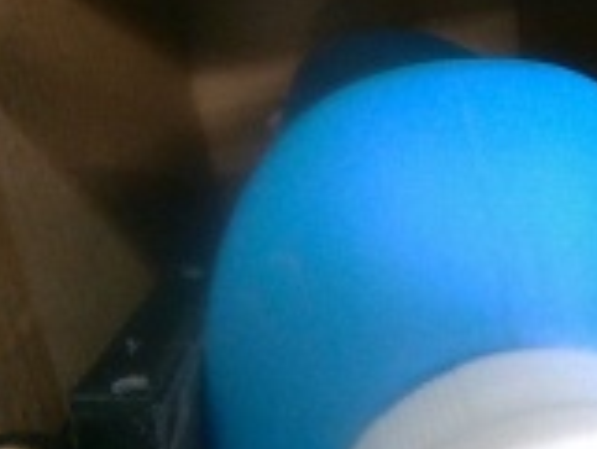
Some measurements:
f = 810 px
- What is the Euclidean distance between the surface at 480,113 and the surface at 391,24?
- 17.1 centimeters
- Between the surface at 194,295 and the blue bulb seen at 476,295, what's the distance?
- 3.8 centimeters
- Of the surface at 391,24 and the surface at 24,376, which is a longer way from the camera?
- The surface at 391,24
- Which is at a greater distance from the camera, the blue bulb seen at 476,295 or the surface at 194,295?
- The surface at 194,295
